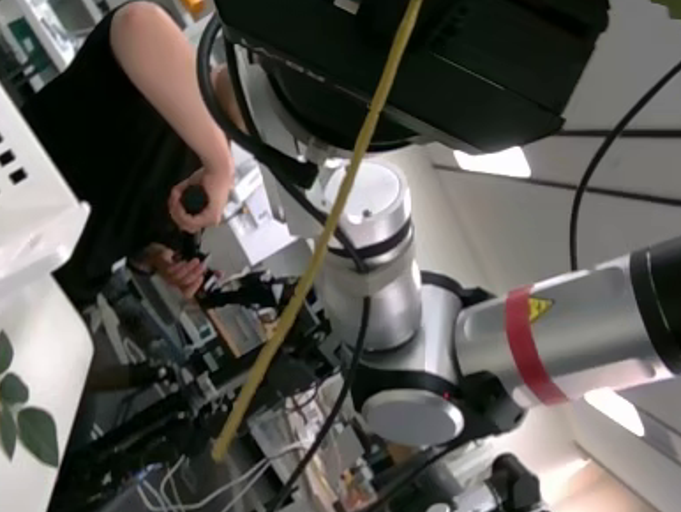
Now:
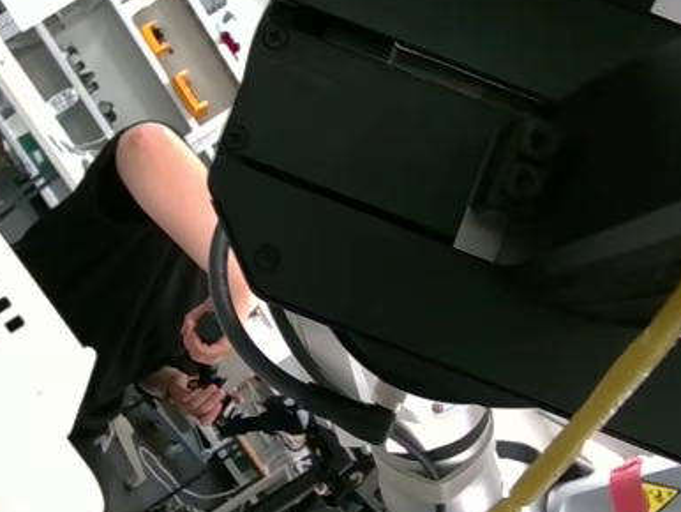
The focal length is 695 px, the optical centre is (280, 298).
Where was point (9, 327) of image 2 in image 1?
[13, 178]
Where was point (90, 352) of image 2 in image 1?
[85, 205]
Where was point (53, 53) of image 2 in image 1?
out of view
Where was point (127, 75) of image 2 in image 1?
out of view
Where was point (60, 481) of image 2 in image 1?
[56, 320]
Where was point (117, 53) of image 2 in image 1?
out of view
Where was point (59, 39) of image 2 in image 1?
out of view
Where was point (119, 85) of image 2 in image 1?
out of view
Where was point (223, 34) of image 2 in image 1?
out of view
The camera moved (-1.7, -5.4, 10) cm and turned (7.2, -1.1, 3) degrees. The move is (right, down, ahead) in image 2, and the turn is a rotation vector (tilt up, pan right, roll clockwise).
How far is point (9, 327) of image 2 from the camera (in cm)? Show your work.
Same point in image 1: (13, 178)
Lens distortion: small
Without the rotation = (13, 178) rotated by (-7.2, 1.1, -3) degrees = (28, 280)
Parallax in y = 280 - 327 = -47 px
Pixels from centre = 280 - 298 = -18 px
Depth = (focal length * move down - pixels from centre * move ahead) / parallax = (695 * (-5.4) - (-18) * 10) / (-47) = (-3753 - (-180)) / (-47) = -3573 / (-47) = 76.0 cm
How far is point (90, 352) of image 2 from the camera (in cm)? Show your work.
Same point in image 1: (85, 205)
Lens distortion: small
Without the rotation = (85, 205) rotated by (-7.2, 1.1, -3) degrees = (99, 303)
Parallax in y = 303 - 352 = -49 px
Pixels from centre = 303 - 298 = 5 px
Depth = (focal length * move down - pixels from centre * move ahead) / parallax = (695 * (-5.4) - 5 * 10) / (-49) = (-3753 - 50) / (-49) = -3803 / (-49) = 77.6 cm
